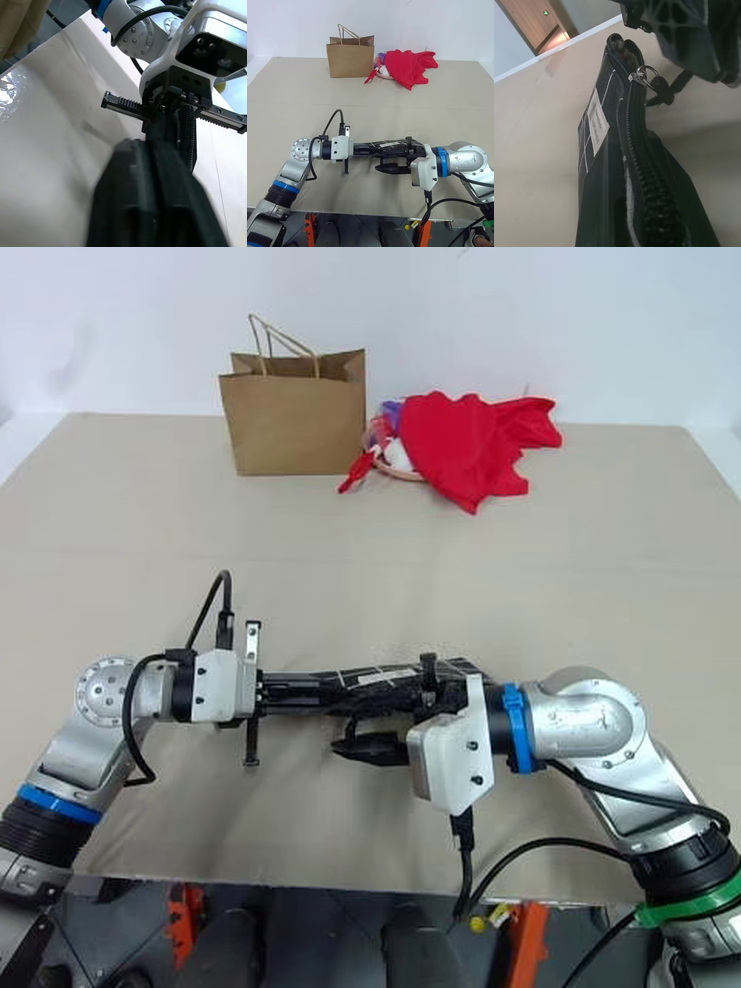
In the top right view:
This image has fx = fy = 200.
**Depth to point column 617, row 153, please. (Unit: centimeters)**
6.9 cm

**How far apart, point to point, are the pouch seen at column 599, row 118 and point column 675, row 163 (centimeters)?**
7.0 cm

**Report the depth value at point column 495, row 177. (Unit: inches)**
11.0 in

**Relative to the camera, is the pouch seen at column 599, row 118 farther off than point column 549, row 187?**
nope

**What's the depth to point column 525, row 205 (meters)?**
0.212 m

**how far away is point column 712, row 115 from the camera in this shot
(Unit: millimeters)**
187 mm

